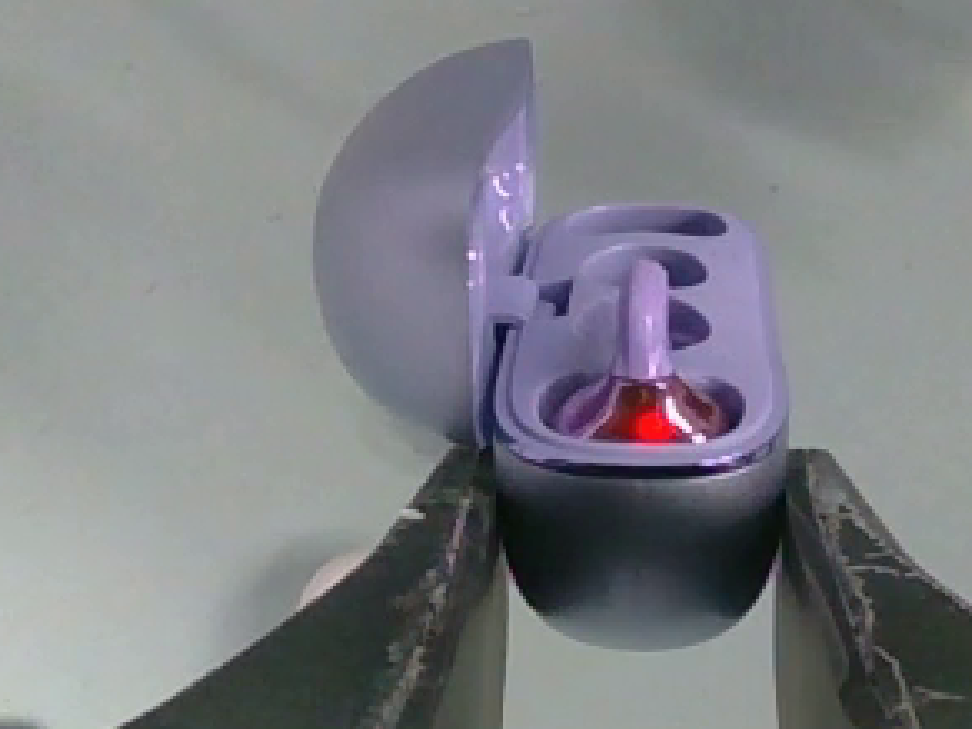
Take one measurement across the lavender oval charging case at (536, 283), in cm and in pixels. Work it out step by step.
Physical size ≈ 5.8 cm
Opposite edges: (391, 96), (765, 577)
Size in the image = √((765 - 391)² + (577 - 96)²) = 609 px
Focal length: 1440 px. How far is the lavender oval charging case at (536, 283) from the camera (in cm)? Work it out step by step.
Depth = focal length × physical size / size in the image = 1440 × 5.8 / 609 = 13.7 cm
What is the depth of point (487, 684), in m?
0.09
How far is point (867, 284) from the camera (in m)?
0.42
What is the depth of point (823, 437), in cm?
39.8
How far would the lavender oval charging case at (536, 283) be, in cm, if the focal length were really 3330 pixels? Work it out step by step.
Depth = focal length × physical size / size in the image = 3330 × 5.8 / 609 = 31.7 cm
